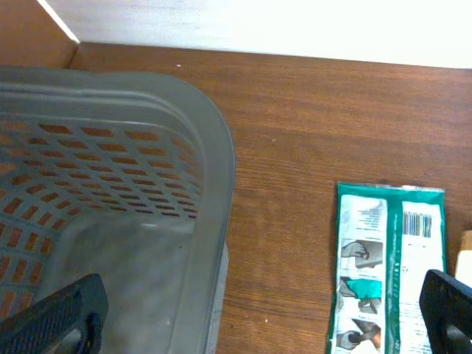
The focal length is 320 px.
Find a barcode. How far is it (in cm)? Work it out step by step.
Position in the image: (418, 221)
Endpoints: (403, 223), (430, 226)
Size in the image = √((430 - 403)² + (226 - 223)²) = 27 px
Actual size ≈ 3.5 cm
Depth = focal length · actual size / size in the image = 320 · 3.5 / 27 = 41.5 cm
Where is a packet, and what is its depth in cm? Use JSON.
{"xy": [389, 219], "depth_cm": 42.3}
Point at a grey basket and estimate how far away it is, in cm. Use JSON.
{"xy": [92, 162], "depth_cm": 29.2}
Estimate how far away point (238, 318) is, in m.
0.407
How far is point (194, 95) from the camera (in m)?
0.190
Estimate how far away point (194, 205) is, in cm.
36.2
